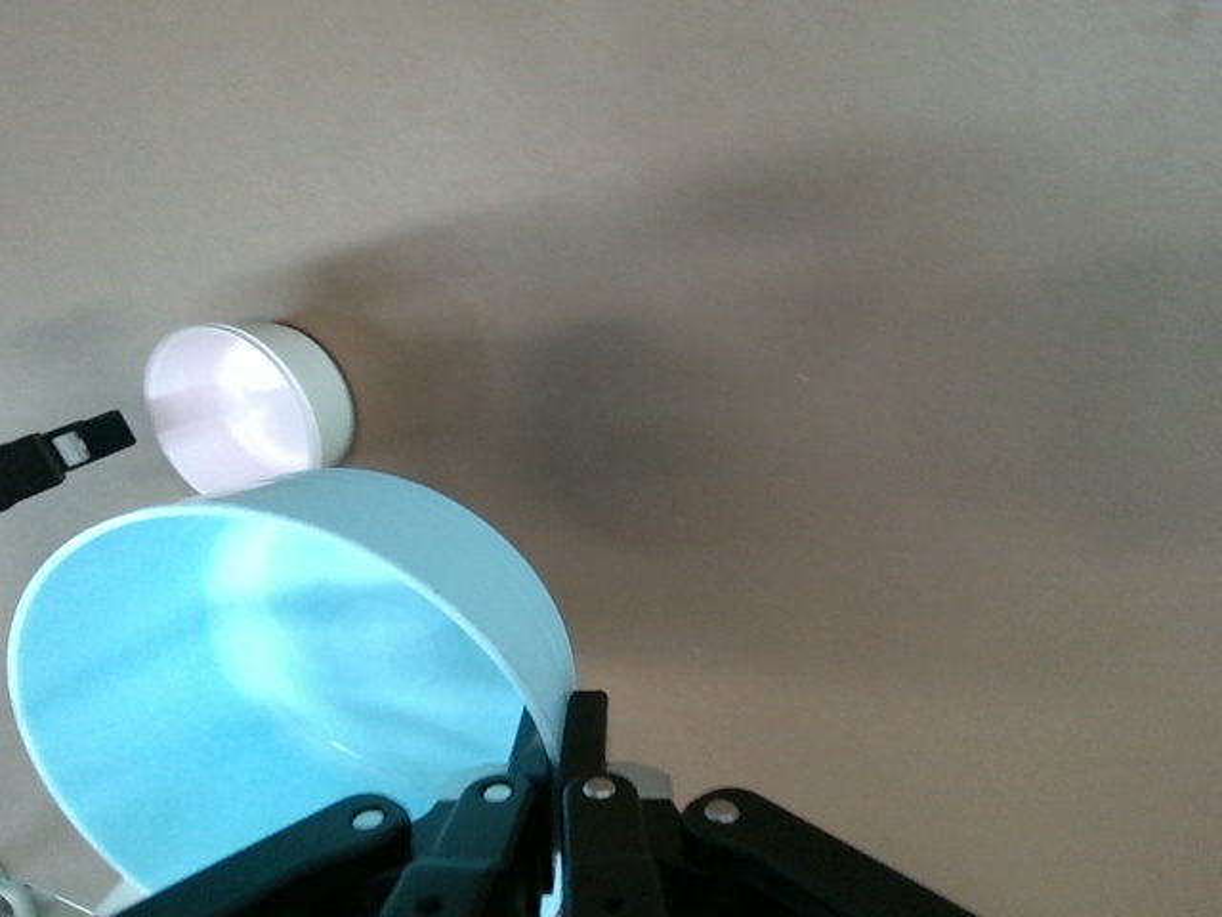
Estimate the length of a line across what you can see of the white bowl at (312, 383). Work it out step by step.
Real span ~ 11.4 cm
Opposite edges: (153, 423), (343, 375)
Span in pixels = sqrt((343 - 153)**2 + (423 - 375)**2) = 196 px
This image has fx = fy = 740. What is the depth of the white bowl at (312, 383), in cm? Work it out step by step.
Distance from the camera = focal length * real span / span in pixels = 740 * 11.4 / 196 = 43.0 cm
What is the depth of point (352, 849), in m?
0.102
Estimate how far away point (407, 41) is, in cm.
36.3
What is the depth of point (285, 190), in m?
0.427
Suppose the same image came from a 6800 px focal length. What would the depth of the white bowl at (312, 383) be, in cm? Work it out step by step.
Distance from the camera = focal length * real span / span in pixels = 6800 * 11.4 / 196 = 395.5 cm
